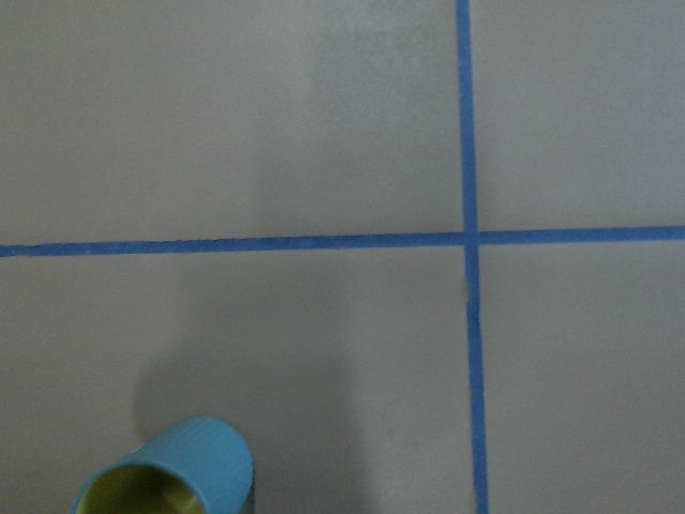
What is the depth value of point <28, 176>?
(A) 384 mm
(B) 810 mm

A

camera to point <171, 374> distance pls
(A) 218 mm
(B) 370 mm

B

How far away from the viewer does point <213, 105> sit?
(A) 252 mm
(B) 375 mm

B

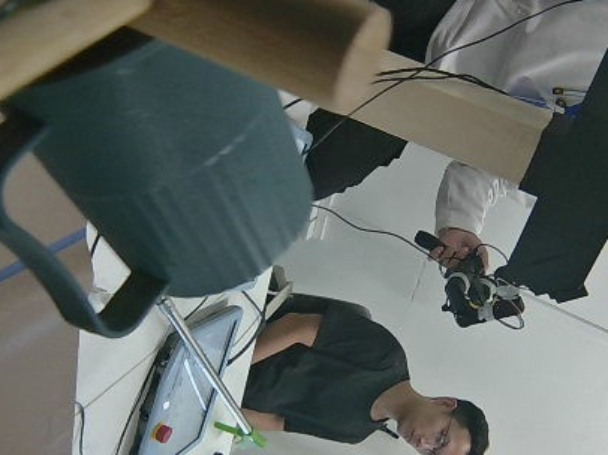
What is the depth value of point <566, 412>?
(A) 764 mm
(B) 4947 mm
(C) 2655 mm
(D) 1425 mm

C

camera to point <524, 56> distance pls
(A) 568 mm
(B) 2249 mm
(C) 898 mm
(D) 1421 mm

D

How far away from the viewer does point <532, 68> sit?
(A) 1422 mm
(B) 955 mm

A

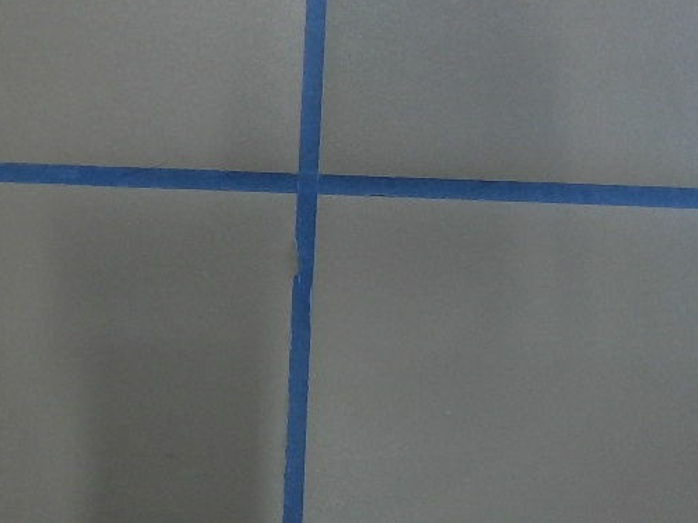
What is the depth value of point <181, 348>?
(A) 321 mm
(B) 576 mm
(C) 179 mm
(D) 100 mm

A

camera to point <70, 353> distance pls
(A) 321 mm
(B) 198 mm

A

How far away from the viewer does point <199, 399> sit?
(A) 572 mm
(B) 322 mm
(C) 181 mm

B

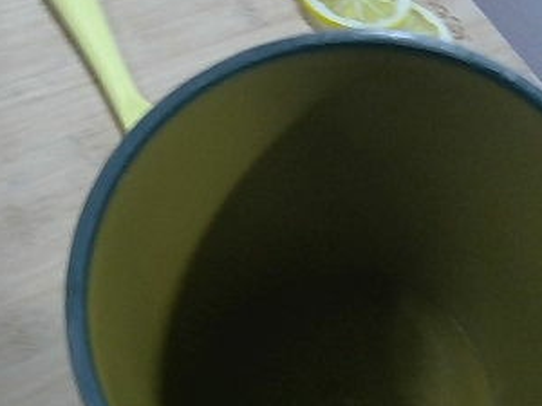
What is the depth value of point <528, 255>?
(A) 274 mm
(B) 133 mm
(C) 92 mm
(D) 191 mm

B

camera to point <439, 76> distance pls
(A) 57 mm
(B) 119 mm

B

How far away from the viewer does point <9, 246> sit?
(A) 206 mm
(B) 311 mm

B

